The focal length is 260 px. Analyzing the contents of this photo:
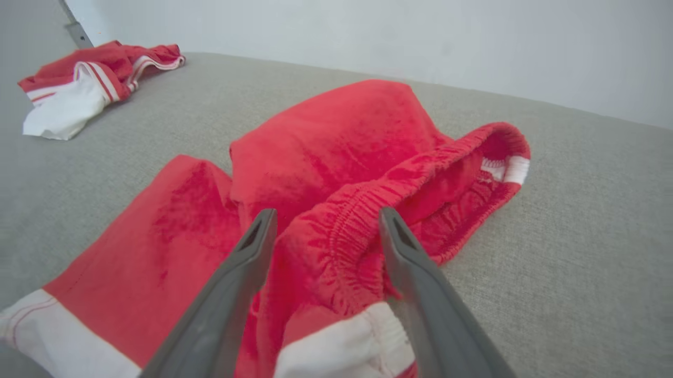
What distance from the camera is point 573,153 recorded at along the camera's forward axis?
215mm

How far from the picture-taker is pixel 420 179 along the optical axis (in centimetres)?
13.7

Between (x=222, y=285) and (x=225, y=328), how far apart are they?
0.01 metres

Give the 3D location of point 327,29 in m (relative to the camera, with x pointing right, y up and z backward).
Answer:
(-0.027, 0.373, -0.520)

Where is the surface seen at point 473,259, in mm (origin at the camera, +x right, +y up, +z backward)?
(80, -29, -152)

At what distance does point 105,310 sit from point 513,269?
240 millimetres

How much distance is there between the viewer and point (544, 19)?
1.211 ft

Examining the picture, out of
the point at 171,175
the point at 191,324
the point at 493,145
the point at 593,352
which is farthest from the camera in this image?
the point at 171,175

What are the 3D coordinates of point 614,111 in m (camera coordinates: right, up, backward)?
(0.447, 0.162, -0.397)

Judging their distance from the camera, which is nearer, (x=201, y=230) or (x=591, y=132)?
(x=201, y=230)

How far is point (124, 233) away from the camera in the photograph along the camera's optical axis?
0.565 feet

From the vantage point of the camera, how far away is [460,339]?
2.36 inches

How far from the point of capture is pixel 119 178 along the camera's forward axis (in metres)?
0.23

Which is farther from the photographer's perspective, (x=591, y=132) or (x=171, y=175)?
(x=591, y=132)

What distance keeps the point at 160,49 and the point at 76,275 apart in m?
0.41

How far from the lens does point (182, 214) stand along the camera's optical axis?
0.18 m

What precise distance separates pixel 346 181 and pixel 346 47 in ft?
1.61

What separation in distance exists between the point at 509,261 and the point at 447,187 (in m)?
0.06

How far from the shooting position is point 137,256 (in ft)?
0.54

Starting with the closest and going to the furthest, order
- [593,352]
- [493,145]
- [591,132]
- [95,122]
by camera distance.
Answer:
[593,352]
[493,145]
[591,132]
[95,122]

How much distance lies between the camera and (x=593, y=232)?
160 millimetres

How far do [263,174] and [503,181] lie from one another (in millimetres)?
150
